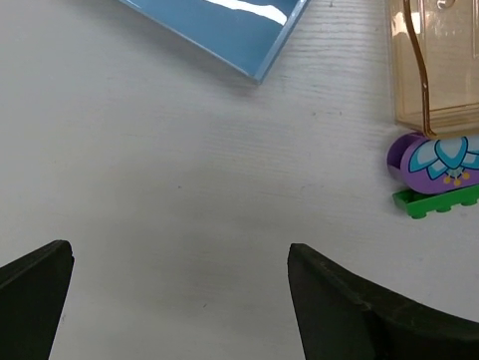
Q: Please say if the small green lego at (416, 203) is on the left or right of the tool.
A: Right.
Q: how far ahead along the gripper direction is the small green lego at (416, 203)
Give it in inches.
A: 3.4 inches.
